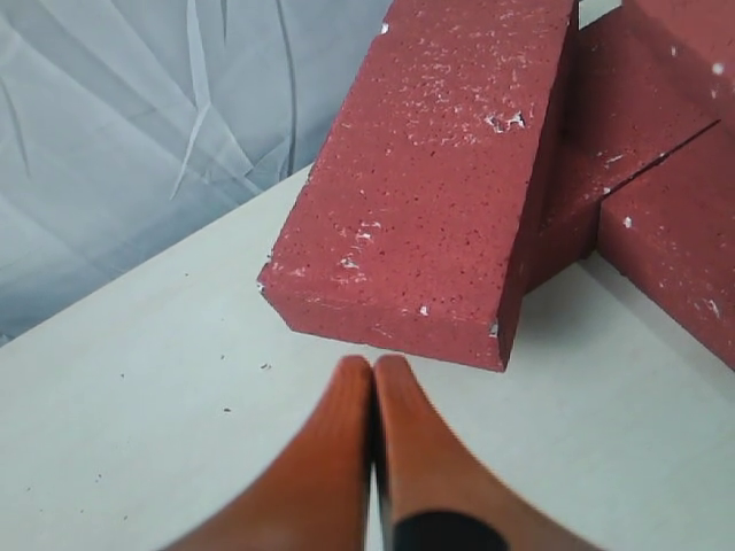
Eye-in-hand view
Operator: Distance from camera to the spot at pixel [123, 241] minus distance to the spot at pixel [187, 324]: what is it?
Robot: 71 millimeters
Operator: Check whether the distance from the camera to the spot at pixel [256, 440] exceeds 500 millimeters.
Robot: no
Operator: Guess how far the spot at pixel [54, 54] is from the lens.
Robot: 356 millimeters
Operator: Now find how far the spot at pixel [187, 324] is from the spot at pixel [419, 467].
Robot: 356 millimeters
Operator: Please tell me the depth of the spot at pixel [234, 278] as seen from the camera.
Robot: 417 millimeters
Operator: What's the as-the-crow-flies distance from the spot at pixel [234, 278] to the spot at pixel [54, 54]?
Robot: 183 millimeters
